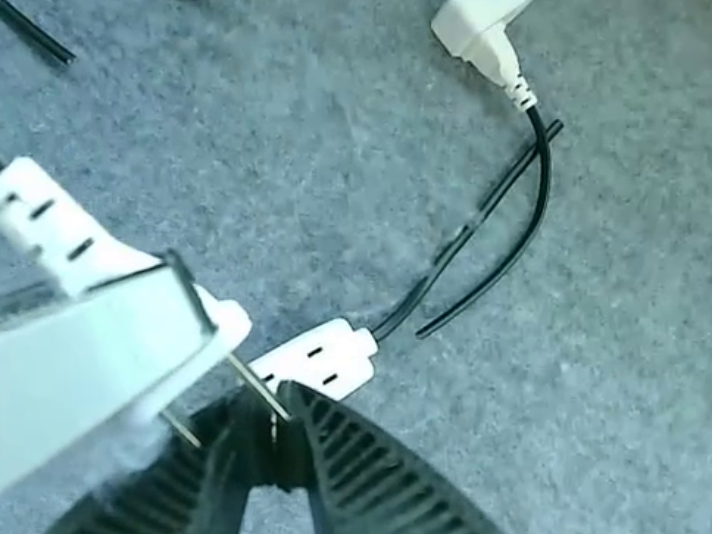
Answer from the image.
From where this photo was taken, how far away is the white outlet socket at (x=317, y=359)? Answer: 26.1 centimeters
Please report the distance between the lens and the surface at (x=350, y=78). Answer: 29.0 centimeters
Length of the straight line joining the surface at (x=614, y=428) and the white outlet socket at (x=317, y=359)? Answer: 13.2 centimeters
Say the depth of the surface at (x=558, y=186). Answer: 29.8 centimeters
